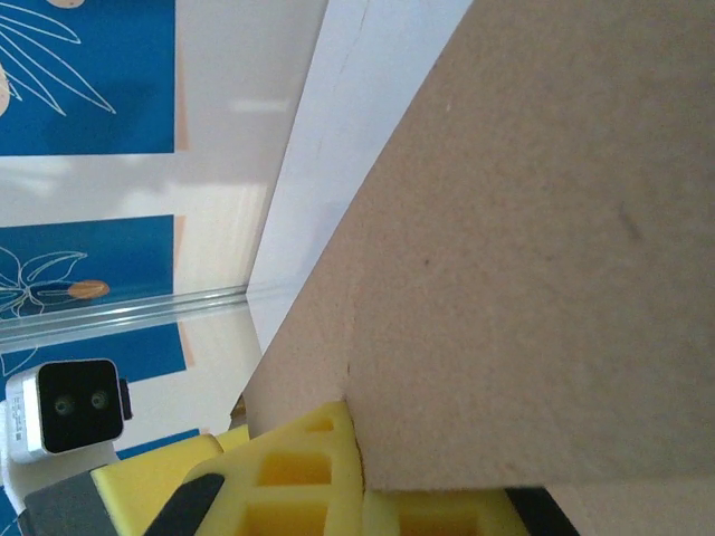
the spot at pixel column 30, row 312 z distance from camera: 72 cm.
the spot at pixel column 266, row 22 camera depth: 44 cm.
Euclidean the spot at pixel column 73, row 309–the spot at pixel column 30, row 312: 6 cm.
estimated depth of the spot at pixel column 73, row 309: 76 cm.
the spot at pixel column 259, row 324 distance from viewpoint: 79 cm.
